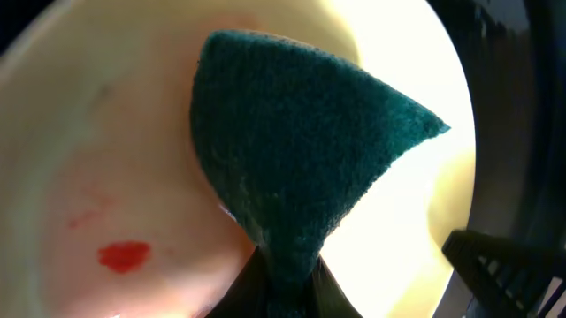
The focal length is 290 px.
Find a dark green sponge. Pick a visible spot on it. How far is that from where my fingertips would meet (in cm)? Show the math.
Where the fingertips would meet: pixel (282, 260), depth ≈ 9.5 cm
Dark green sponge: pixel (303, 127), depth ≈ 7.5 cm
Forward = object depth − fingertip depth = 7.5 − 9.5 = -2.0 cm
Right of the fingertips ≈ 0.6 cm
Down from the fingertips ≈ -4.2 cm
Straight-line distance = √(forward² + right² + down²) = √((-2.0)² + 0.6² + (-4.2)²) = 4.7 cm
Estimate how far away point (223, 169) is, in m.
0.084
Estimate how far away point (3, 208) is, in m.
0.074
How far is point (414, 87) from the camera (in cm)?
13.2
